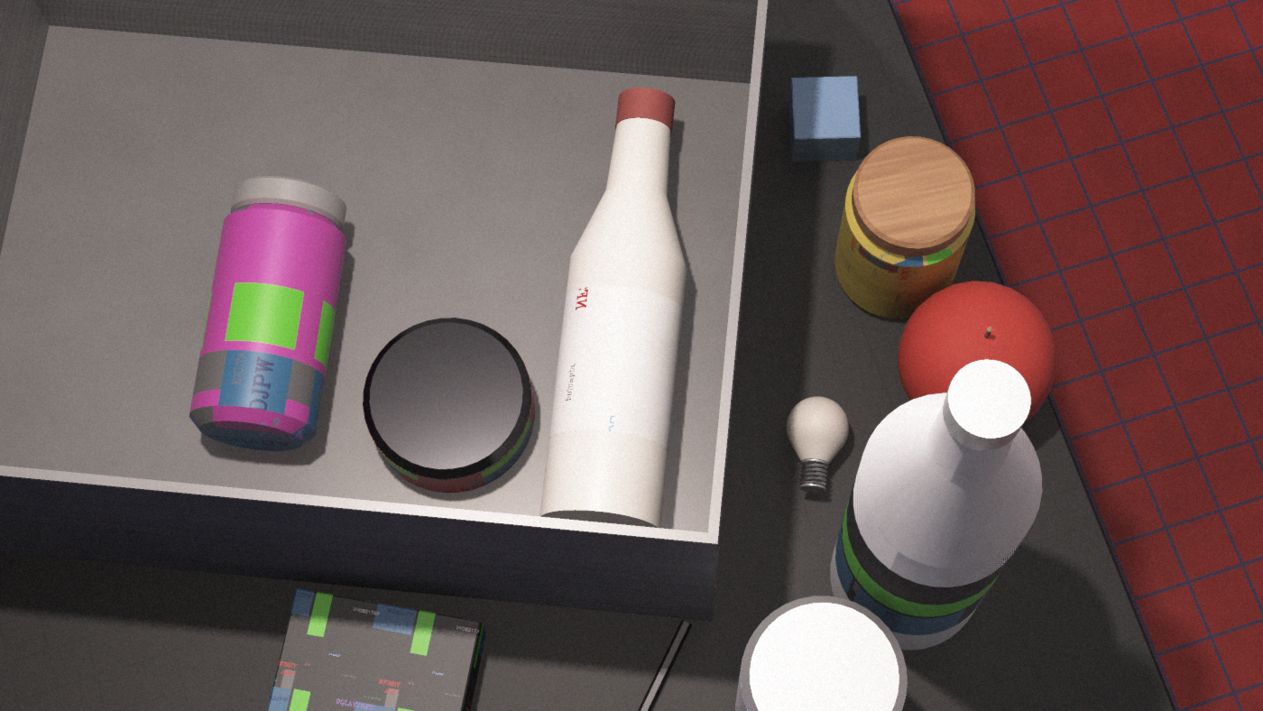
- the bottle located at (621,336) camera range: 101.8 centimetres.
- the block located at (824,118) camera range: 108.8 centimetres.
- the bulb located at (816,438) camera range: 103.5 centimetres.
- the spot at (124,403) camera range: 107.7 centimetres.
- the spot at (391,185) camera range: 111.2 centimetres.
